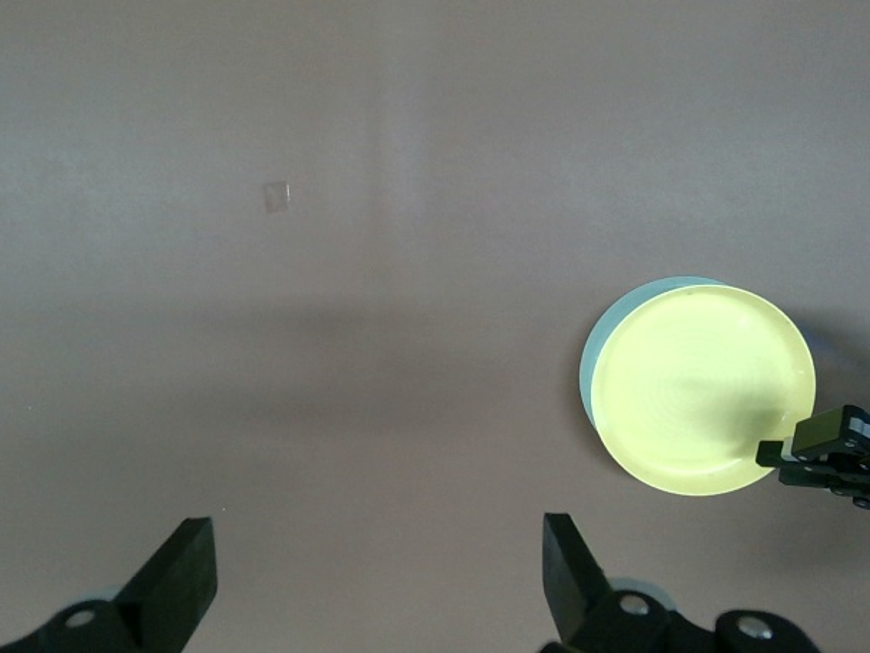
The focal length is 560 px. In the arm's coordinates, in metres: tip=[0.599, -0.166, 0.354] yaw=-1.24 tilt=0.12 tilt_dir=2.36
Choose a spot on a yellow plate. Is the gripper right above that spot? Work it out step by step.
Yellow plate: pixel (703, 374)
Where the gripper would land: (446, 328)
Offset right in the picture: about 0.227 m
Offset up in the picture: about -0.039 m
Picture right, in the arm's axes = (cos(yaw), sin(yaw)) = (cos(-1.24), sin(-1.24)) = (0.325, -0.946)
Picture up, in the arm's axes = (-sin(yaw), cos(yaw)) = (0.946, 0.325)
Move = offset right * picture right + offset up * picture up = 0.227 * (0.325, -0.946) + (-0.039) * (0.946, 0.325) = (0.037, -0.227) m
Target = tip + move = (0.599, -0.166) + (0.037, -0.227) = (0.636, -0.393) m
Length of the move = sqrt(0.037^2 + (-0.227)^2) = 0.230 m
Lined up (within 0.02 m)? 0.230 >= 0.02, so no
